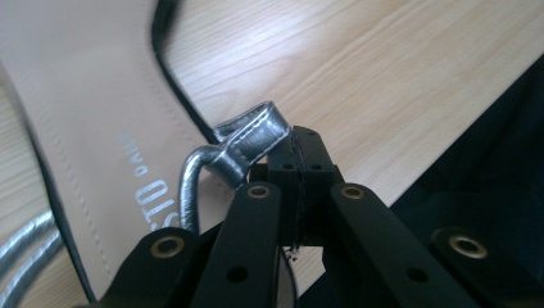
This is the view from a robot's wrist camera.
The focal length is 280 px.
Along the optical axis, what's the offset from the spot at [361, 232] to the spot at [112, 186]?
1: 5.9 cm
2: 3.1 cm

1: 5.9 cm

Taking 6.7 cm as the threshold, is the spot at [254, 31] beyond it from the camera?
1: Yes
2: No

1: Yes

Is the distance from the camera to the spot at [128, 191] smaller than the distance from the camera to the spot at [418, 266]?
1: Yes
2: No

2: No

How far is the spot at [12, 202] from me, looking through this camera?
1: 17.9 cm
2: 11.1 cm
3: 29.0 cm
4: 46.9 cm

2: 11.1 cm

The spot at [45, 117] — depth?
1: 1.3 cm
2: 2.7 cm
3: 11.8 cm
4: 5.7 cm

3: 11.8 cm

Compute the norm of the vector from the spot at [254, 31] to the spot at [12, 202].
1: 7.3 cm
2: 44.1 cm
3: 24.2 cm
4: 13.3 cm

4: 13.3 cm

